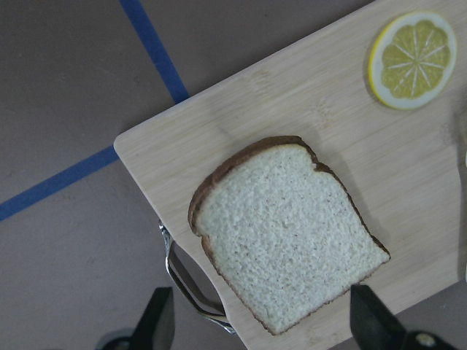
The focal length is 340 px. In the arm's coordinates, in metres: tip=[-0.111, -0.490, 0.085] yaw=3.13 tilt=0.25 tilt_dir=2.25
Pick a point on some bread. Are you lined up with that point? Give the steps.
Bread: pixel (278, 222)
Spot straight below the gripper: (236, 234)
Gap right in the picture ≈ 0.028 m
Gap up in the picture ≈ 0.006 m
Picture right, in the arm's axes = (cos(yaw), sin(yaw)) = (cos(3.13), sin(3.13)) = (-1.000, 0.012)
Picture up, in the arm's axes = (-sin(yaw), cos(yaw)) = (-0.012, -1.000)
Move = gap right × picture right + gap up × picture up = 0.028 × (-1.000, 0.012) + 0.006 × (-0.012, -1.000) = (-0.028, -0.006) m
Target = tip + move = (-0.111, -0.490) + (-0.028, -0.006) = (-0.139, -0.496) m
Distance to move = √((-0.028)² + (-0.006)²) = 0.029 m
Lined up (within 0.02 m)? 0.029 ≥ 0.02, so no
